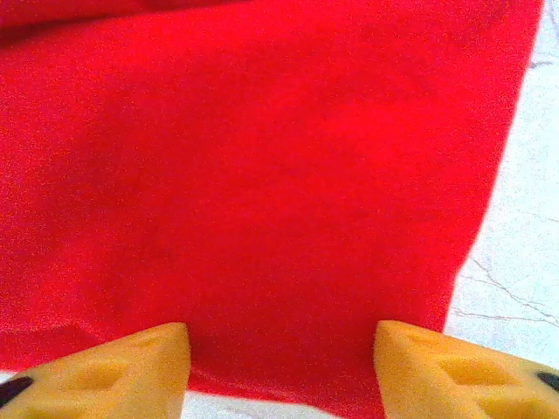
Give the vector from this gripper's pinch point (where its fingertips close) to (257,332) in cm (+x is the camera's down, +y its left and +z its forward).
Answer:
(0.3, 0.7, 1.6)

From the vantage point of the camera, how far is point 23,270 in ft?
0.348

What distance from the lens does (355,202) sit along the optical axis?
0.105 meters

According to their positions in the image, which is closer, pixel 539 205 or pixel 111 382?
pixel 111 382

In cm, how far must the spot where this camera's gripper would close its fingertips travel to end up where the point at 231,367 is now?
2.7

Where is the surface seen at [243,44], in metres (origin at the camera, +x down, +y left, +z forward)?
(-0.047, 0.009, 0.098)

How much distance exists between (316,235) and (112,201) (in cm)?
6.4

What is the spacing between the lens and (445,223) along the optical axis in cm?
10.7

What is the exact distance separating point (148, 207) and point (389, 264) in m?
0.078

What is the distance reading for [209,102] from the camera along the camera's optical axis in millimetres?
101

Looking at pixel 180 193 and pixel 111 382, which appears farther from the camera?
pixel 180 193

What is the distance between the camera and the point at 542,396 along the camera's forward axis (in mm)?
57

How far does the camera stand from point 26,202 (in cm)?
10.3

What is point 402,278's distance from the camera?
0.354 ft

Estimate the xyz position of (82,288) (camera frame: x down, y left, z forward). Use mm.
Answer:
(25, 61, 107)

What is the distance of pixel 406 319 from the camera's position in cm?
10.8

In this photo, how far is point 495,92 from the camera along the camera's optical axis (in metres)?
0.103

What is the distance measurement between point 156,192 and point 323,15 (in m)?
0.072

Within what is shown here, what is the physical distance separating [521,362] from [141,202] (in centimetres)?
10.3

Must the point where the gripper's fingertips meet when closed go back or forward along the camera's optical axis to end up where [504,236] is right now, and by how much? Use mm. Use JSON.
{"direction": "forward", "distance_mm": 20}

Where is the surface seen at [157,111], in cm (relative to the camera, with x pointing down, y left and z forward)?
(-3.0, 3.5, 10.2)

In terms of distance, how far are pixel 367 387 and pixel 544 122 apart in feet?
0.333

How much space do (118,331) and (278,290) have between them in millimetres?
52

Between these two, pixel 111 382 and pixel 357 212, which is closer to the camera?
pixel 111 382

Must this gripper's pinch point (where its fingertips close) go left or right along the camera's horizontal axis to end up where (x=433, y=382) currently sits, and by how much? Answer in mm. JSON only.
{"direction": "right", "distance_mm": 27}
